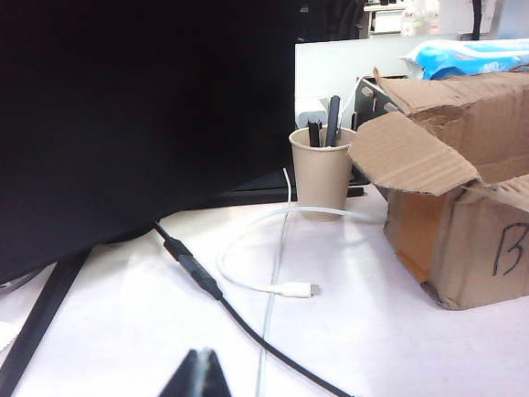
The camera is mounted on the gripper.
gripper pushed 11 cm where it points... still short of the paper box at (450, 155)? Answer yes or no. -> yes
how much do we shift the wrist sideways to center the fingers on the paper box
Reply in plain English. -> My estimate is 15 cm to the right.
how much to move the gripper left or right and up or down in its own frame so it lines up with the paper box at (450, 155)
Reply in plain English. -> Move the gripper 15 cm to the right and 3 cm down.
